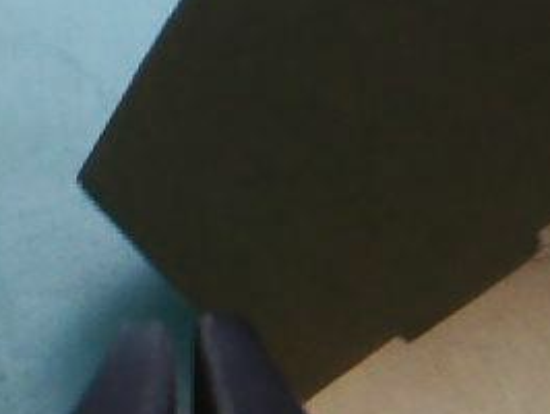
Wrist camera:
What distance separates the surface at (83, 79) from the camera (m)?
It's roughly 0.45 m from the lens.
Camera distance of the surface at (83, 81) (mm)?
Maybe 454 mm.
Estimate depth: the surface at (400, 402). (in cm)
Maybe 40 cm.
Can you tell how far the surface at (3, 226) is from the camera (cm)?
40 cm, roughly.
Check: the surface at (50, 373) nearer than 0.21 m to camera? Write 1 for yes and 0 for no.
0
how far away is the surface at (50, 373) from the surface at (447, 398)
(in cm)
Somewhere around 15 cm.
